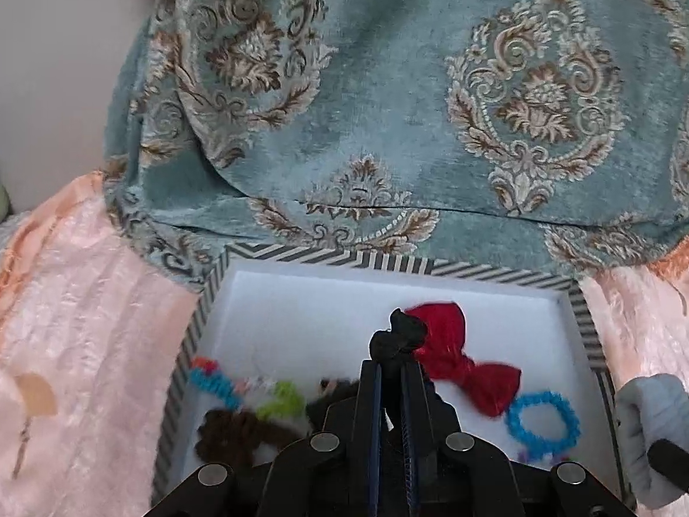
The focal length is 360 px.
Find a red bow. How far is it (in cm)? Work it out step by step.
Pixel: (491, 384)
Edge pixels: (412, 308), (507, 407)
Apparent size = √((507 - 412)² + (407 - 308)²) = 137 px
True size ≈ 10.8 cm
Depth = focal length × true size / apparent size = 360 × 10.8 / 137 = 28.4 cm
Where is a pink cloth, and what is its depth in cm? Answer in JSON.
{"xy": [654, 323], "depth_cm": 32.9}
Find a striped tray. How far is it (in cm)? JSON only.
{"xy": [357, 259], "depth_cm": 30.4}
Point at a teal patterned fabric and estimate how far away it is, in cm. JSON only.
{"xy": [507, 85], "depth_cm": 30.9}
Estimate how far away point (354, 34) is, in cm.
26.4
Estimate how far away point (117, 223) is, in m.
0.30
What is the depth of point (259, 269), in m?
0.31
